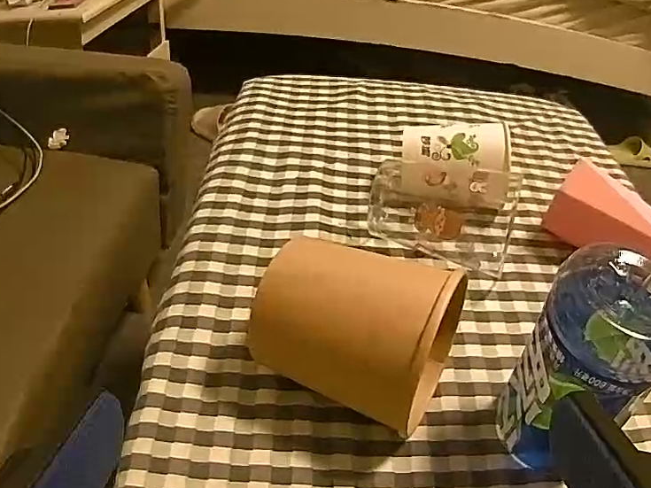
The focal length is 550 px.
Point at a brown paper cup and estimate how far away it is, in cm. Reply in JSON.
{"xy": [360, 327], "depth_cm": 23.9}
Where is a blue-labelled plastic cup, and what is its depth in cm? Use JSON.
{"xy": [600, 344], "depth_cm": 20.4}
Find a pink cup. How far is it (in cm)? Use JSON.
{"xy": [608, 212], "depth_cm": 35.9}
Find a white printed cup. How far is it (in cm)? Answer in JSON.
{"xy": [458, 163], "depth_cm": 39.5}
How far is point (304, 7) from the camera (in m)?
1.400
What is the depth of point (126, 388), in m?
0.786
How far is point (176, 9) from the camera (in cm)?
143.2
